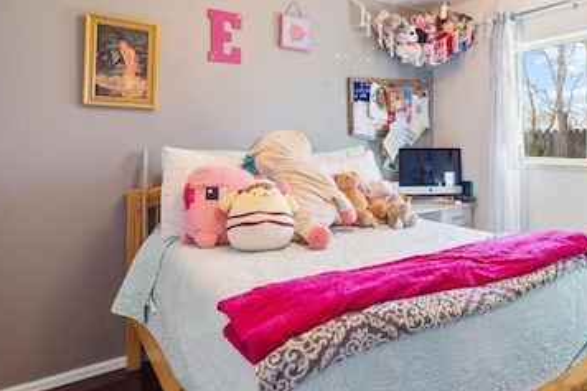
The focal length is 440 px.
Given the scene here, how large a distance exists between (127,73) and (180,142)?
18.2 inches

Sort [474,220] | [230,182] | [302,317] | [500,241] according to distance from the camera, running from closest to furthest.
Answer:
[302,317] < [500,241] < [230,182] < [474,220]

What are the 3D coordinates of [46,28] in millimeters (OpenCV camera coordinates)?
(-1183, -836, 2329)

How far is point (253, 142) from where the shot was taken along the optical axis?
2.86 meters

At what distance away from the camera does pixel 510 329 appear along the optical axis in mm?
1265

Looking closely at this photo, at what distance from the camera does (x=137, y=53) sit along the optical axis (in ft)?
8.19

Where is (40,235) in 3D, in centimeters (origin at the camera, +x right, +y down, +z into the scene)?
(-119, 17, 244)

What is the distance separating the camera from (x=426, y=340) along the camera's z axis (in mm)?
1130

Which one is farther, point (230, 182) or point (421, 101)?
point (421, 101)

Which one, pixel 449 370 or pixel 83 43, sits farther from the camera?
pixel 83 43

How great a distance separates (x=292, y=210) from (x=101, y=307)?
1.23m

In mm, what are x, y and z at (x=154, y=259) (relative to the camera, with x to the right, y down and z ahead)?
(-581, 264, 2126)

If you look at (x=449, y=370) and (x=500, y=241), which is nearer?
(x=449, y=370)

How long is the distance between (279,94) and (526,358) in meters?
2.14

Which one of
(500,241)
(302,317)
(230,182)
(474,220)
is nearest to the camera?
(302,317)

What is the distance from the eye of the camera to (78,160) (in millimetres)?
2476

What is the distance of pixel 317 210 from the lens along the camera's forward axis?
216 cm

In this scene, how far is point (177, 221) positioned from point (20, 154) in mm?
844

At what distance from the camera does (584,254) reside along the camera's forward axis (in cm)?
151

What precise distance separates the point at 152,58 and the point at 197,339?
1.66 m

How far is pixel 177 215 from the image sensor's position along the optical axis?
2.19 meters

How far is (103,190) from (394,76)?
2.15 m

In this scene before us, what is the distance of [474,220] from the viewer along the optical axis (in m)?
3.25
